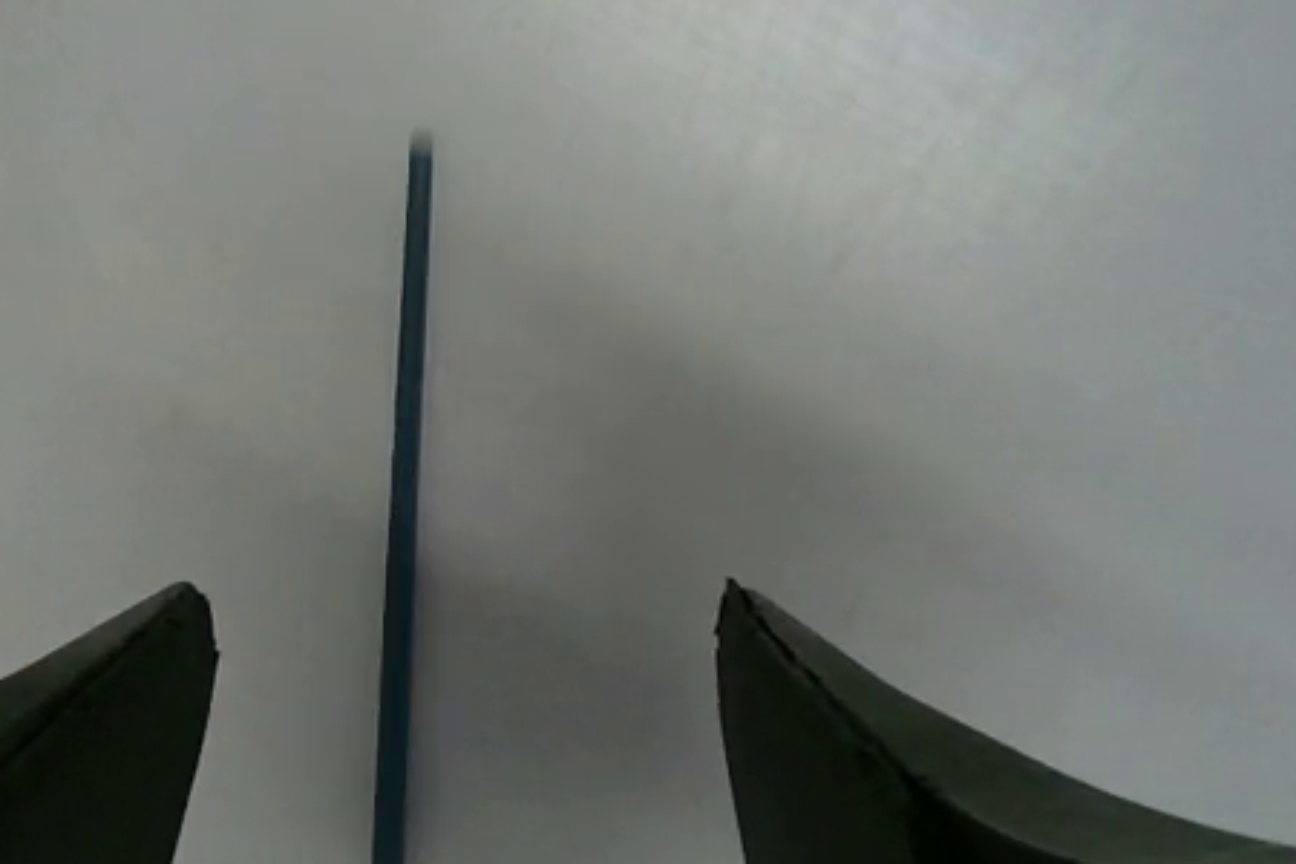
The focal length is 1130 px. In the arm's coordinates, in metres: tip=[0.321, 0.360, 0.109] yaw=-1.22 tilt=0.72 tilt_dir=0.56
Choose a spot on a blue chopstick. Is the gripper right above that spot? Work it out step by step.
Blue chopstick: pixel (410, 358)
Where the gripper would land: (554, 498)
Offset right in the picture ≈ -0.029 m
Offset up in the picture ≈ 0.029 m
Picture right, in the arm's axes = (cos(yaw), sin(yaw)) = (cos(-1.22), sin(-1.22)) = (0.344, -0.939)
Picture up, in the arm's axes = (-sin(yaw), cos(yaw)) = (0.939, 0.344)
Move = offset right * picture right + offset up * picture up = -0.029 * (0.344, -0.939) + 0.029 * (0.939, 0.344) = (0.017, 0.037) m
Goal = tip + move = (0.321, 0.360) + (0.017, 0.037) = (0.338, 0.397) m
Length of the move = sqrt(0.017^2 + 0.037^2) = 0.041 m
Lined up (within 0.02 m)? 0.041 >= 0.02, so no
